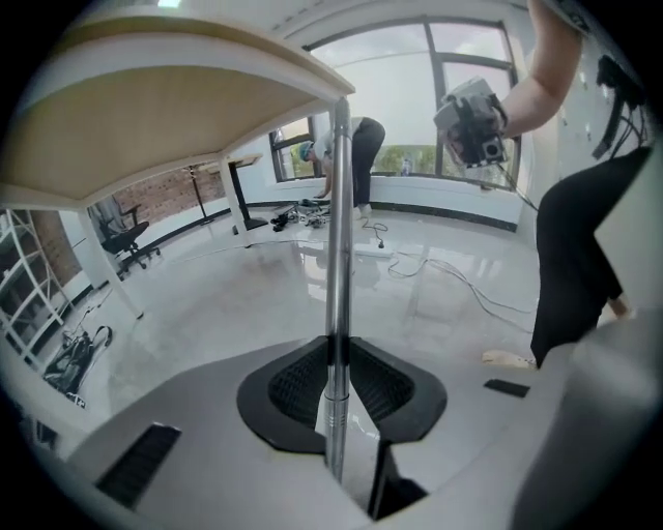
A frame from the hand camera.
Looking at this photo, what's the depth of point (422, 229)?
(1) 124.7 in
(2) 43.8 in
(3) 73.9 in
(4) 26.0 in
(2) 43.8 in
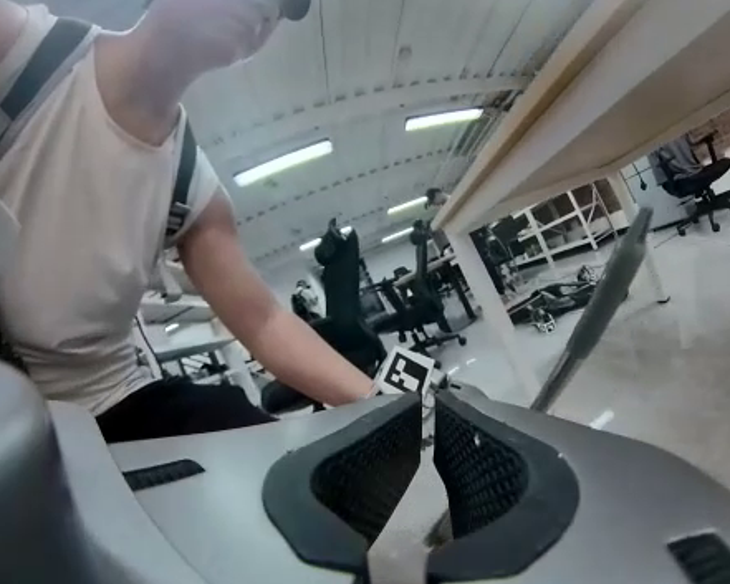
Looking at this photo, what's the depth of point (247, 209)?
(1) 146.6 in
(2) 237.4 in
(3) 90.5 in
(1) 146.6 in
